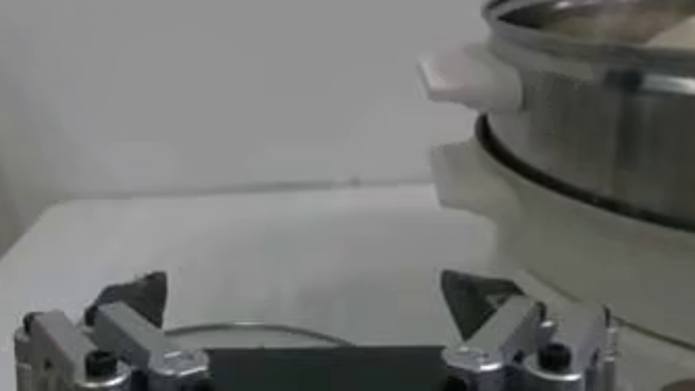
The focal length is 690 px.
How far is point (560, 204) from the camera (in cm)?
31.4
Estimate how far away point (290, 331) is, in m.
0.471
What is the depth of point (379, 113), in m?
0.700
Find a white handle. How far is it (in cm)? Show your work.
Position in the image: (465, 75)
Edge pixels: (423, 79), (519, 79)
Size in the image = 519 − 423 = 96 px
Actual size ≈ 4.7 cm
Distance from the camera = focal length × actual size ÷ size in the image = 690 × 4.7 ÷ 96 = 33.8 cm
